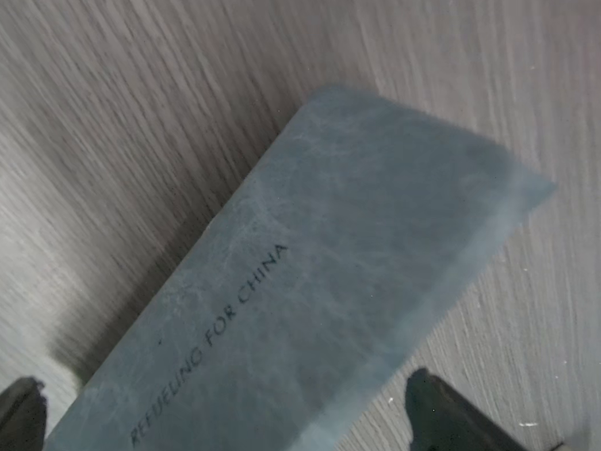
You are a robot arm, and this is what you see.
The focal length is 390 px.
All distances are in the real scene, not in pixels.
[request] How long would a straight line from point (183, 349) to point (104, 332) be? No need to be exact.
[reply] 5 centimeters.
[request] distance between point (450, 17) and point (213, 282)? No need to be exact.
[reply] 13 centimeters.
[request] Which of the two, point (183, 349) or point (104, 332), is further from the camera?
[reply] Point (104, 332).
